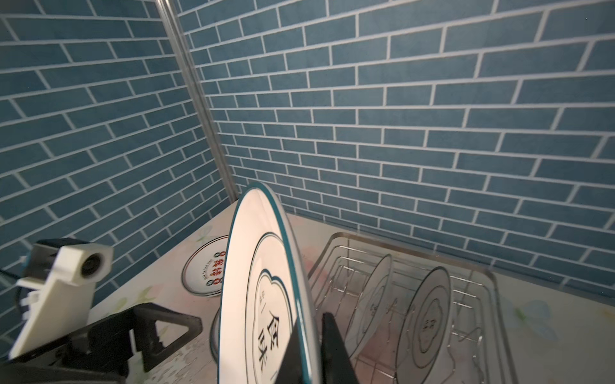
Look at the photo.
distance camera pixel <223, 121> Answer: 77 centimeters
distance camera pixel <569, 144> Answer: 36 centimeters
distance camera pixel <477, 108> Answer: 40 centimeters
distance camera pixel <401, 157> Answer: 52 centimeters
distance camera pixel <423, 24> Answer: 38 centimeters
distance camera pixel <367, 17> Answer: 41 centimeters
